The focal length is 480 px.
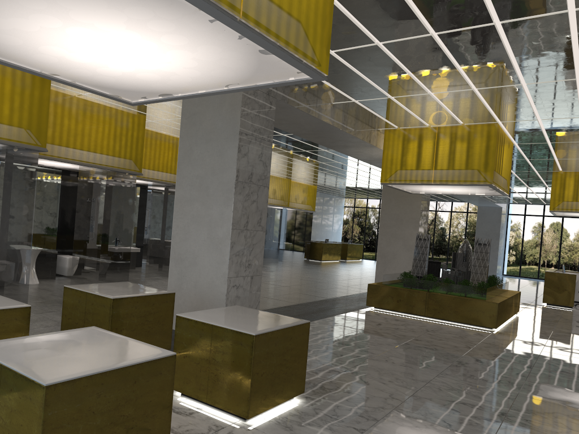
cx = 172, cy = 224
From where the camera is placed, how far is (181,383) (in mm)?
6637

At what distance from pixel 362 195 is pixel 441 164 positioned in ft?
98.9

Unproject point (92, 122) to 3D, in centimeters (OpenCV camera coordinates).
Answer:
(-243, -311, 1479)

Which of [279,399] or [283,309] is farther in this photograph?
[283,309]

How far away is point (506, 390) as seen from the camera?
27.3 ft

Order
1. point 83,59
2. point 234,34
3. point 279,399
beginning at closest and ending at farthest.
1. point 234,34
2. point 83,59
3. point 279,399

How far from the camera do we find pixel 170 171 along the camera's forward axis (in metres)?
19.9

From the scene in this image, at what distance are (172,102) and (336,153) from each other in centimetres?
1014

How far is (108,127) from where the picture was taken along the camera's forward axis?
15278 mm

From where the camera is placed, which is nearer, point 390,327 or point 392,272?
point 390,327

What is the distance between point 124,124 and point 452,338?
1121 centimetres

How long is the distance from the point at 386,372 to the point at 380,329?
165 inches

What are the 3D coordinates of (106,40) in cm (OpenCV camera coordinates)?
(-63, -178, 466)

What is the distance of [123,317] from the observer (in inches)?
309

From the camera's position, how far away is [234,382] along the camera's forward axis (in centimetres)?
607

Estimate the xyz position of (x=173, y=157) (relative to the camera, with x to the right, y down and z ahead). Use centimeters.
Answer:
(8, -278, 2004)

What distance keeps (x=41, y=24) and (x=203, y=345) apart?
14.1ft

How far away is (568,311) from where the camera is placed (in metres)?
19.8

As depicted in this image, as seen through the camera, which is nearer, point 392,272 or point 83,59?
point 83,59

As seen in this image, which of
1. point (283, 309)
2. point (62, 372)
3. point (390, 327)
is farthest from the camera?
point (283, 309)

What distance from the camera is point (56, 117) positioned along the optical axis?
544 inches

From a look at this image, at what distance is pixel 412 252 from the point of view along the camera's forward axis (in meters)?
20.4

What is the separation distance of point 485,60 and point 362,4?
3.54 metres
